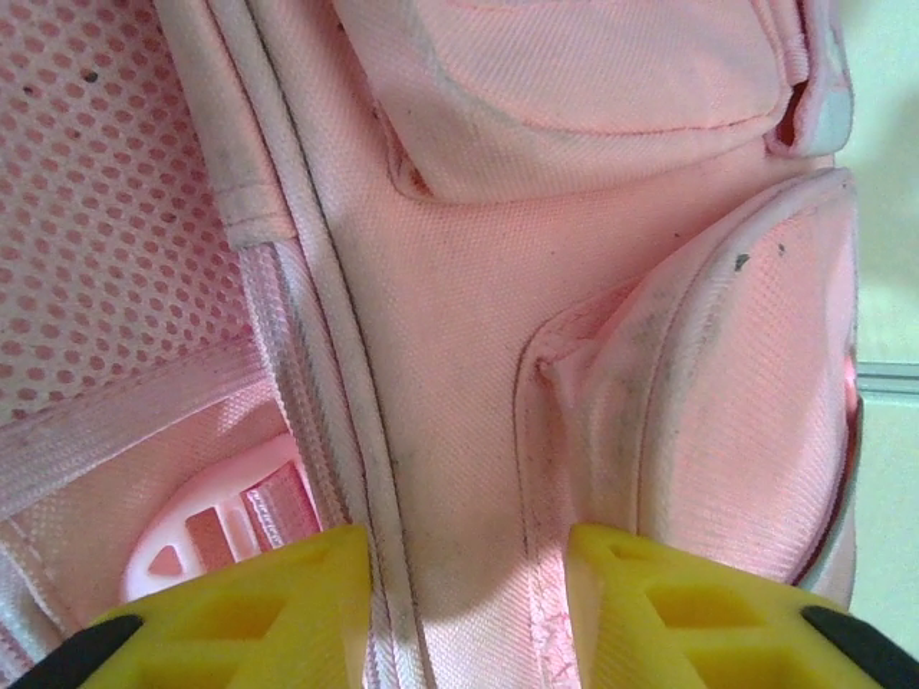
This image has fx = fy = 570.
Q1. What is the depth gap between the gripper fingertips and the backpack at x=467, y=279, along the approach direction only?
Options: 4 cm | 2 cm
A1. 2 cm

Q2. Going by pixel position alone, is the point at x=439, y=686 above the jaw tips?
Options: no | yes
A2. no

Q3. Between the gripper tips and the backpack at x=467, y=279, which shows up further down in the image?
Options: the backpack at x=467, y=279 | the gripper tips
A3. the gripper tips

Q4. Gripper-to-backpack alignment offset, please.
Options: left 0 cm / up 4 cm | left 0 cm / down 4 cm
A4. left 0 cm / up 4 cm

